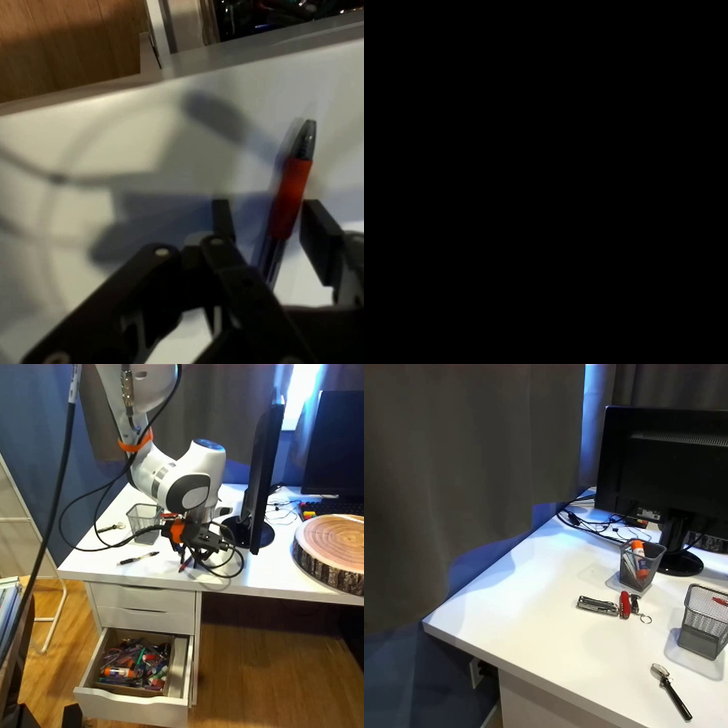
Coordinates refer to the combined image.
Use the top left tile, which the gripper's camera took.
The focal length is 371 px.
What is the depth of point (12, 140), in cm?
14.4
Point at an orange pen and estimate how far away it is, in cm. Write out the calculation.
Position in the image: (290, 197)
Edge pixels: (274, 198), (300, 206)
Size in pixels = √((300 − 274)² + (206 − 198)²) = 27 px
Physical size ≈ 1.2 cm
Depth = focal length × physical size / size in pixels = 371 × 1.2 / 27 = 16.5 cm
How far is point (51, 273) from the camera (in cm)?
17.3
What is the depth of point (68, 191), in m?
0.156
